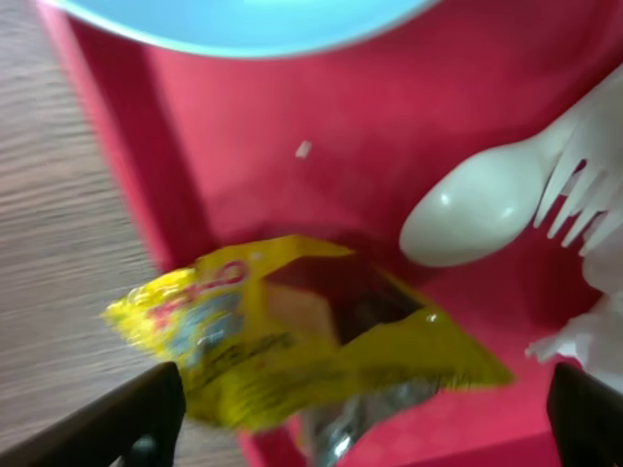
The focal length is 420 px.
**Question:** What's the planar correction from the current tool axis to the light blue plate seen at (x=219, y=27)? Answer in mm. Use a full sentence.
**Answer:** In the tool frame, pointing the fingers straight at the light blue plate seen at (x=219, y=27) calls for a shift of 28 millimetres left and 73 millimetres up.

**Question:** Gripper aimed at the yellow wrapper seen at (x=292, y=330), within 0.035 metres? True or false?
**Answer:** True.

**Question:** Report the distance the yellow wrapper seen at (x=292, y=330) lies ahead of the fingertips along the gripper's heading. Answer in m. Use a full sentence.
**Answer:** Depth-wise, along the approach, the yellow wrapper seen at (x=292, y=330) lies in front of the fingers by 0.006 metres.

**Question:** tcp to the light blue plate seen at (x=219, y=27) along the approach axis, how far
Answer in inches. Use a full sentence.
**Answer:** The gripper's remaining advance to be level with the light blue plate seen at (x=219, y=27) is 0.8 inches.

